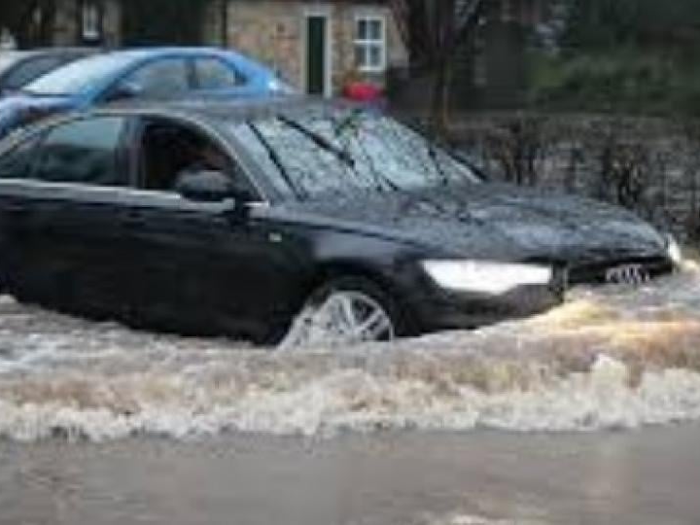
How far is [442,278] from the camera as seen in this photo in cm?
1076

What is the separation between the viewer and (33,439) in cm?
891

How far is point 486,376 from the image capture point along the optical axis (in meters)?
9.53

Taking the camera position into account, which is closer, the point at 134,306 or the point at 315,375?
the point at 315,375

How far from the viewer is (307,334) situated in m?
11.1

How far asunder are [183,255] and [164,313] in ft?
1.24

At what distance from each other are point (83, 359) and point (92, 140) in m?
2.59

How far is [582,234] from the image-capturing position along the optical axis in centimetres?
1142

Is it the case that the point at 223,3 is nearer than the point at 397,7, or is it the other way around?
the point at 397,7

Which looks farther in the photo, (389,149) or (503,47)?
(503,47)

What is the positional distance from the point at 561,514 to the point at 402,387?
1.65 m

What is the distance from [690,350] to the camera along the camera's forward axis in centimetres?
1000

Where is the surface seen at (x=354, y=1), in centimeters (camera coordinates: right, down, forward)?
(10, -612, 5275)

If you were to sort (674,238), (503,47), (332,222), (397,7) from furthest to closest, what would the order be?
1. (503,47)
2. (397,7)
3. (674,238)
4. (332,222)

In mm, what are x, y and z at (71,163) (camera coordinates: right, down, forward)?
(-1572, -557, 12708)

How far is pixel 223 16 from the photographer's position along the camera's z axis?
1966 inches

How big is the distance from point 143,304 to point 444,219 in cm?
184

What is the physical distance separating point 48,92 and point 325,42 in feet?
98.0

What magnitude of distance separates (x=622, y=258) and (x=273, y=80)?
12.3 m

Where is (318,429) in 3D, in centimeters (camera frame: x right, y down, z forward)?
(-13, 67, 909)

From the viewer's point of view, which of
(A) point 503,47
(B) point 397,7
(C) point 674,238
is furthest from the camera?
(A) point 503,47

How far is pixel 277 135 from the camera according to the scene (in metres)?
12.0

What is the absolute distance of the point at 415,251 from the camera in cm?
1080
